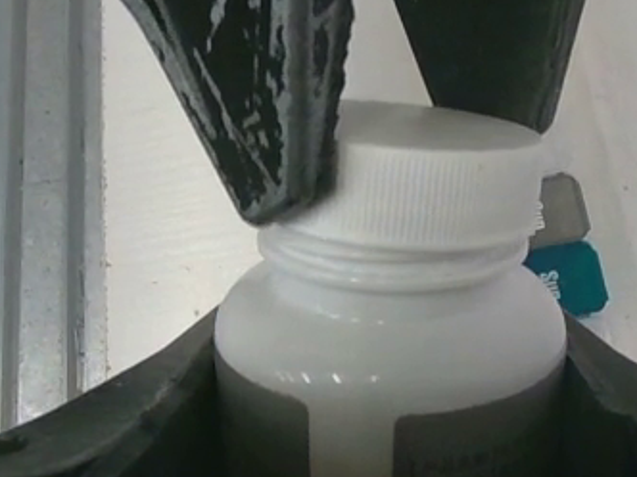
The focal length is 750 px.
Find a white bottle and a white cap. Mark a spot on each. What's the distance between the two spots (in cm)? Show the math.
White bottle: pixel (392, 343), depth ≈ 8.9 cm
White cap: pixel (436, 181), depth ≈ 8.5 cm
Offset across the image ≈ 2.0 cm
Depth offset = 8.9 - 8.5 = 0.4 cm
Distance = √(offset across the image² + depth offset²) = √(2.0² + 0.4²) = 2.0 cm
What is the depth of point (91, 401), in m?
0.091
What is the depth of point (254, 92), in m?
0.078
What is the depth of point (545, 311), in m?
0.103
